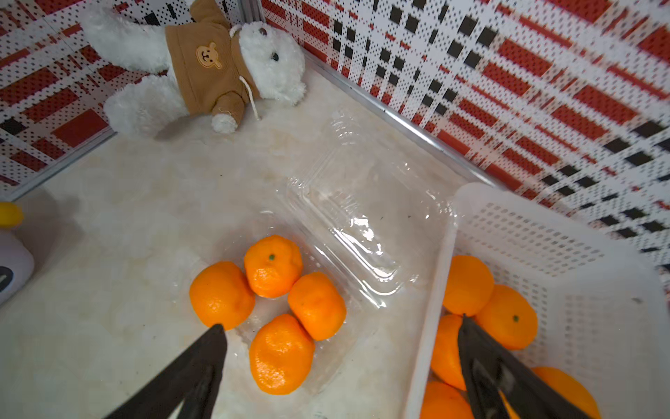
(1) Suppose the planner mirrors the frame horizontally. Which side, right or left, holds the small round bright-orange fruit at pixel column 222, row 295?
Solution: Right.
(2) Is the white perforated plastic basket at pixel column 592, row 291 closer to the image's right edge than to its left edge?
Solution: Yes.
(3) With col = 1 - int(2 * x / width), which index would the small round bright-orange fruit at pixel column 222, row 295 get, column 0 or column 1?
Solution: Column 1.
